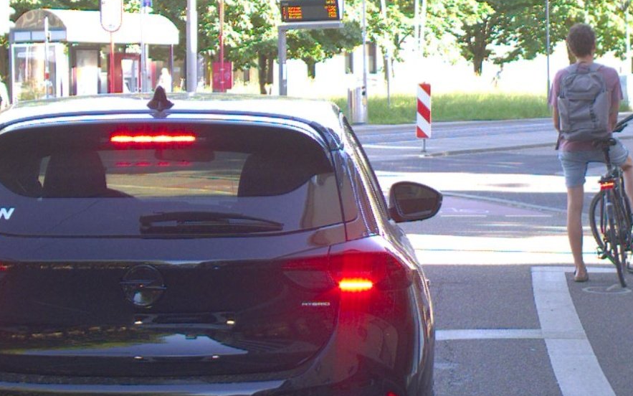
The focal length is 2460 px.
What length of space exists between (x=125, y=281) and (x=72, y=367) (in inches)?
11.7

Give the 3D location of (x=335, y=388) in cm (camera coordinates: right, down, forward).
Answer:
(5, 54, 699)

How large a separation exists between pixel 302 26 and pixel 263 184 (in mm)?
69461

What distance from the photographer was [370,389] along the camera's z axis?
23.0ft

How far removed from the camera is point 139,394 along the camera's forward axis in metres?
6.94

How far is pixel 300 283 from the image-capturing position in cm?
697

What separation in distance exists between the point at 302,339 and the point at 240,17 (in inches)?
2725

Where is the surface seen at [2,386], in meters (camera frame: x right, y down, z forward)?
(-0.89, 0.53, 6.95)

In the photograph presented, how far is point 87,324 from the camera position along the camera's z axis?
6.98 meters

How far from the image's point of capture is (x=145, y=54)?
63.4m

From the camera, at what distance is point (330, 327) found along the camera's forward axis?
692 centimetres

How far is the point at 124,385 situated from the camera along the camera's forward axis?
22.7 feet

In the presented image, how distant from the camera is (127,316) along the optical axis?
699 centimetres

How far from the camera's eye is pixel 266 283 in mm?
6992

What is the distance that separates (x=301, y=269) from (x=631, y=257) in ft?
39.7

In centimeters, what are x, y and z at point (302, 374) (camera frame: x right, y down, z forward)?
(-4, 49, 696)

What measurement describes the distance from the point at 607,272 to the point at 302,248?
11249mm
